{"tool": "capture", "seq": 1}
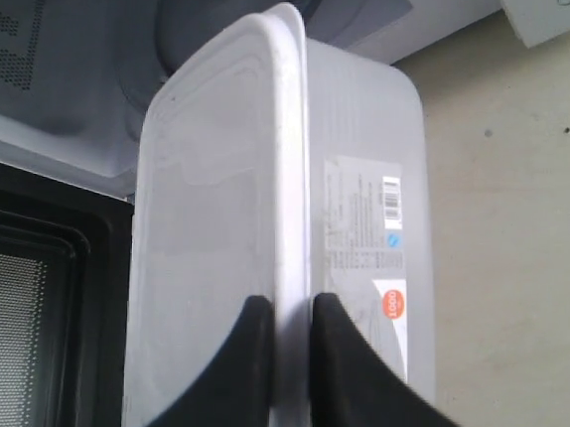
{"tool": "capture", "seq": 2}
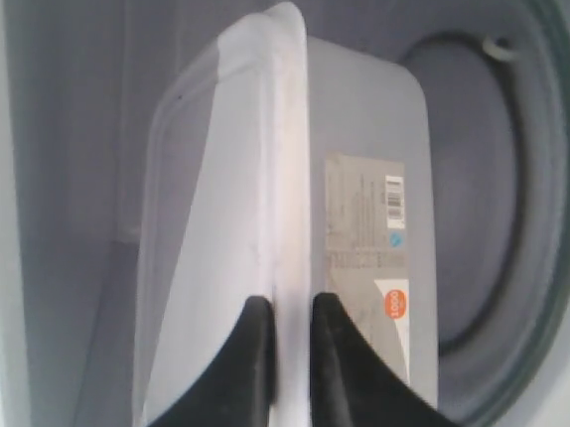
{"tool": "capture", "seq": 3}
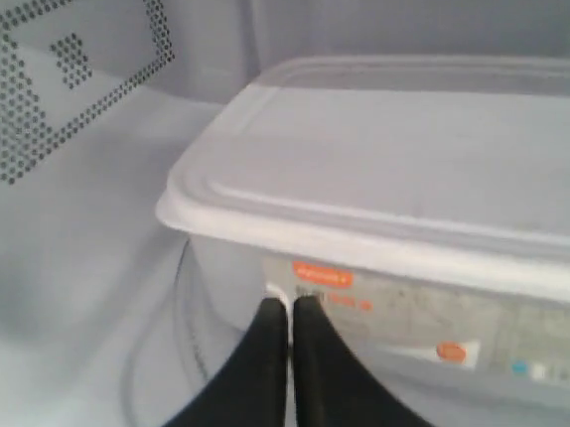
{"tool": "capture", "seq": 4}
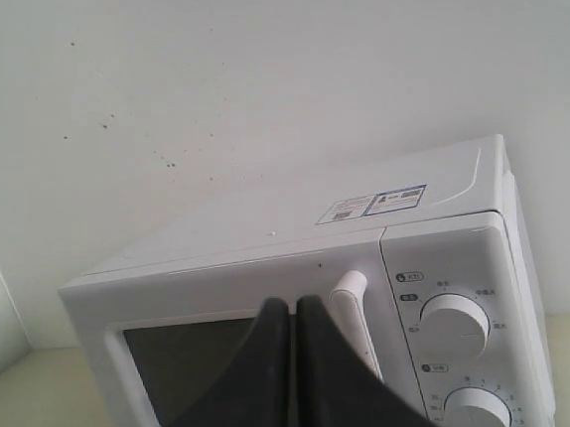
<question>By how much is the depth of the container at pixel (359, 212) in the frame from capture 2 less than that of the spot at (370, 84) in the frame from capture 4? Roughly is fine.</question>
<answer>483 mm</answer>
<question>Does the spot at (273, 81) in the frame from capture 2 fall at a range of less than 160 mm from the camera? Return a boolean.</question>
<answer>true</answer>
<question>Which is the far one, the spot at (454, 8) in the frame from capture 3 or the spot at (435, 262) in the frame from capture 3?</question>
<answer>the spot at (454, 8) in the frame from capture 3</answer>
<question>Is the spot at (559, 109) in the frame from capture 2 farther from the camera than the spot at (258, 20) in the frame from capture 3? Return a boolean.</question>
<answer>false</answer>
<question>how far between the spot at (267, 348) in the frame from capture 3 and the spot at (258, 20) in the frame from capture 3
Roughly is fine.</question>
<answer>265 mm</answer>
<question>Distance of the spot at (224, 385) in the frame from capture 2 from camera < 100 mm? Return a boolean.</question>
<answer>true</answer>
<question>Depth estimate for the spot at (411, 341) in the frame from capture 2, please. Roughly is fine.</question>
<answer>155 mm</answer>
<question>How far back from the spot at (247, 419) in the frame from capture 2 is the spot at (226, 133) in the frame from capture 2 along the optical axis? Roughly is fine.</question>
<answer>86 mm</answer>
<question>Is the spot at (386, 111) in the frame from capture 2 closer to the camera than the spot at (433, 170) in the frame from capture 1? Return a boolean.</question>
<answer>true</answer>
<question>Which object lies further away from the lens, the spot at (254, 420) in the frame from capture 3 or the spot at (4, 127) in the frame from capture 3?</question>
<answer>the spot at (4, 127) in the frame from capture 3</answer>
